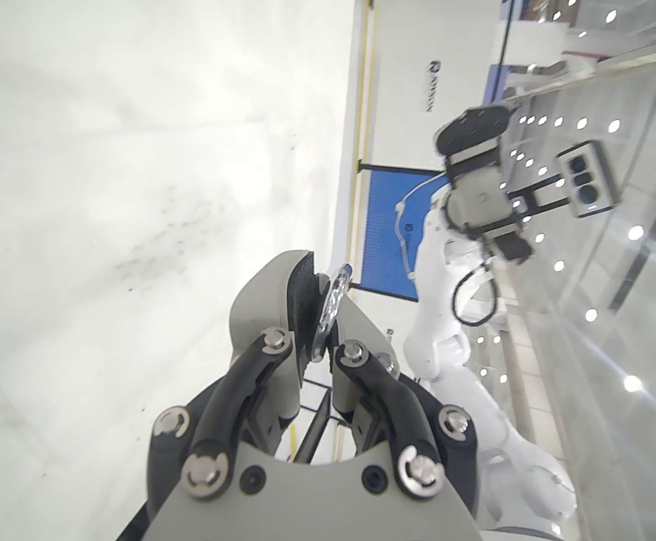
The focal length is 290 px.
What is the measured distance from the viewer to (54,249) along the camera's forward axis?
0.523 feet

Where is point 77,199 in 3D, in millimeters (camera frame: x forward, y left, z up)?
(165, 150, 43)

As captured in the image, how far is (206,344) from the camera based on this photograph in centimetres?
32.1

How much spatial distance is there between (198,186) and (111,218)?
0.083 m

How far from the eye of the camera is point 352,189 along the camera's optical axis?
11.089 ft

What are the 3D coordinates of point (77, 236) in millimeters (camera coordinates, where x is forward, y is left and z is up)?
(170, 154, 21)

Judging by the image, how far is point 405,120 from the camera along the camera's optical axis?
290.1 centimetres

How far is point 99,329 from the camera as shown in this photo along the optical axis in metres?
0.196

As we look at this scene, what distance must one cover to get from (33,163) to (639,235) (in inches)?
344.14

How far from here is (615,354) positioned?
576.0cm

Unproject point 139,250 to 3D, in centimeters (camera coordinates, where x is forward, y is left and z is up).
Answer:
(21.2, 14.2, 1.5)

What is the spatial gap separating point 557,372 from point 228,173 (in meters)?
9.079

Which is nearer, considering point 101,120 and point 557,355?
point 101,120

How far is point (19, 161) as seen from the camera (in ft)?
0.442

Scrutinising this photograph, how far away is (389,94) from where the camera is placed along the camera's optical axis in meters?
2.825

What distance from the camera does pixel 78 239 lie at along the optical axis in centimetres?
17.1

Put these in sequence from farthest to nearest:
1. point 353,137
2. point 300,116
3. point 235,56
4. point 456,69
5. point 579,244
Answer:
point 579,244 → point 353,137 → point 456,69 → point 300,116 → point 235,56

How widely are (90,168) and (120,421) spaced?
0.665 ft

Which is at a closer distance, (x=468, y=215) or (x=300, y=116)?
(x=468, y=215)

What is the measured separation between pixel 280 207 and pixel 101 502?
0.368 m

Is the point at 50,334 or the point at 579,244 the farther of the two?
the point at 579,244

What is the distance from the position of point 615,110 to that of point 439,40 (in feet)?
21.965

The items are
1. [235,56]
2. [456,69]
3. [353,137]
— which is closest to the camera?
[235,56]
